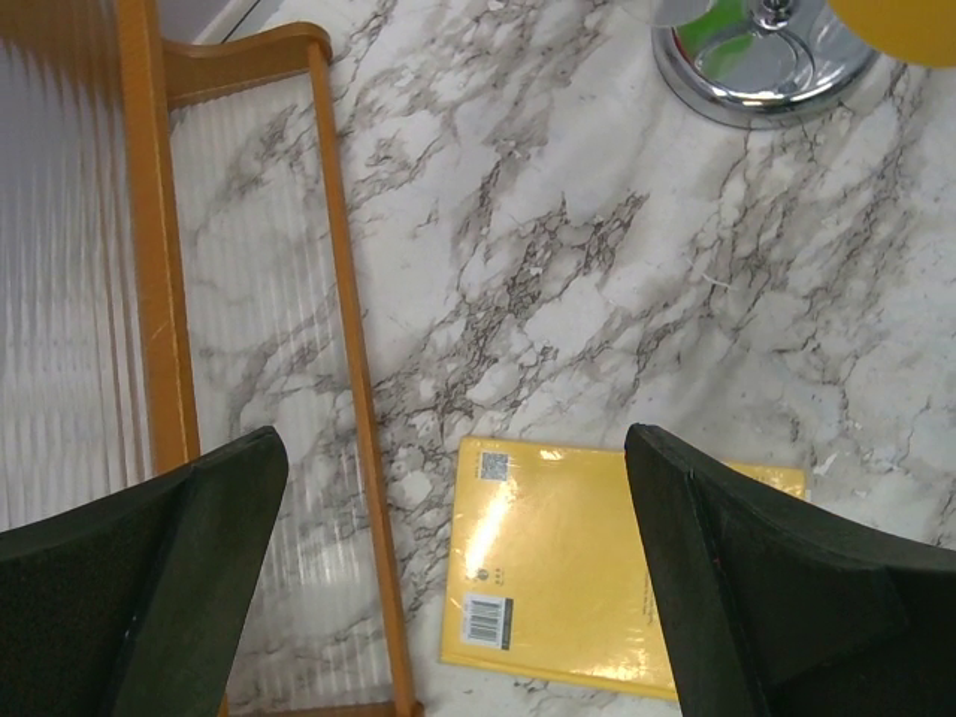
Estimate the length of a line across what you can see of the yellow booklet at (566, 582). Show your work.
Actual size ≈ 14.5 cm
Opposite edges: (557, 679), (580, 450)
Size in pixels = √((580 - 557)² + (679 - 450)²) = 230 px
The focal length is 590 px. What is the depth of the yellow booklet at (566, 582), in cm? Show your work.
Distance from the camera = focal length × actual size / size in pixels = 590 × 14.5 / 230 = 37.2 cm
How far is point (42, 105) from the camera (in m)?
0.413
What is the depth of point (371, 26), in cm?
44.9
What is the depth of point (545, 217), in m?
0.410
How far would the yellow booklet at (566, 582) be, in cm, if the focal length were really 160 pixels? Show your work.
Distance from the camera = focal length × actual size / size in pixels = 160 × 14.5 / 230 = 10.1 cm
